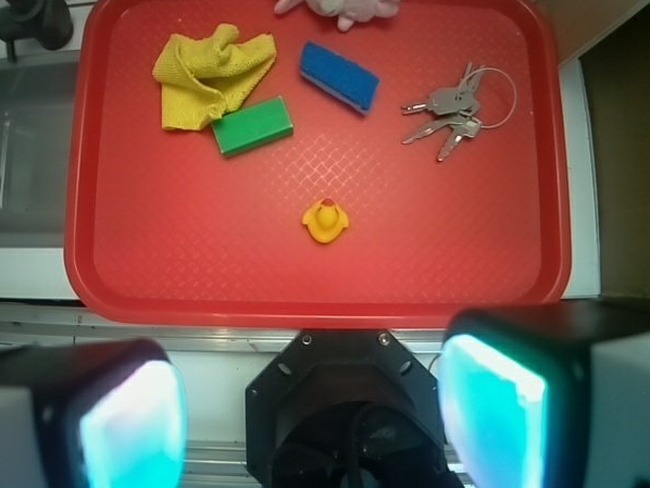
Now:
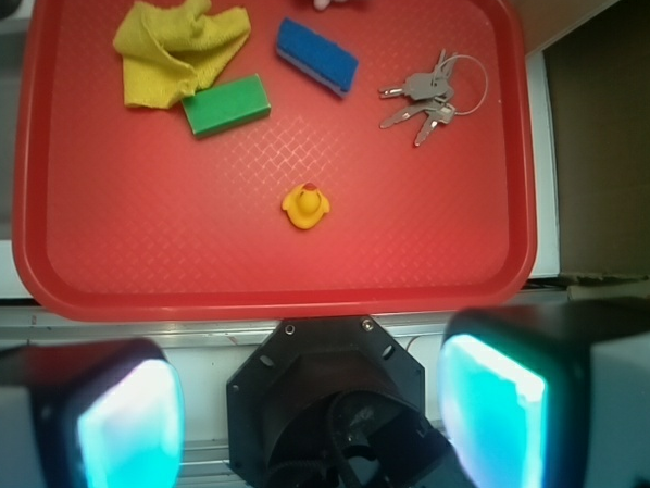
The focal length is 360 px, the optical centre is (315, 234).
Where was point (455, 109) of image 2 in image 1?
[482, 122]
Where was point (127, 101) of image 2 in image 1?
[164, 125]
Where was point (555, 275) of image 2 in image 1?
[596, 296]
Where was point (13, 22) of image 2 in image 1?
[65, 53]
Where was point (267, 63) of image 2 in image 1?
[292, 85]
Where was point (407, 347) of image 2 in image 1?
[429, 365]
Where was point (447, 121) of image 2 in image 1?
[472, 135]
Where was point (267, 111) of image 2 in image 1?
[290, 130]
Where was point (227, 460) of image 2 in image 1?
[245, 462]
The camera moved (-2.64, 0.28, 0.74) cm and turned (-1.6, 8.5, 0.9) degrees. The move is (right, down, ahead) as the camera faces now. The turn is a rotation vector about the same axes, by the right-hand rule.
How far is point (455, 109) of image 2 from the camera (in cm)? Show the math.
Match in image 1: (482, 122)
Lens distortion: small
Without the rotation = (482, 122) rotated by (1.6, -8.5, -0.9) degrees = (420, 115)
Shift in x = 420 − 455 = -35 px
Pixels from centre = 420 − 315 = 105 px
Depth = (focal length × move right − pixels from centre × move ahead) / shift = (360 × (-2.64) − 105 × 0.74) / (-35) = (-950.4 − 77.7) / (-35) = -1028.1 / (-35) = 29.4 cm
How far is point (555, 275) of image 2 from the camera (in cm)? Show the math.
Match in image 1: (596, 296)
Lens distortion: too large to triangulate
Depth ≈ 32.5 cm
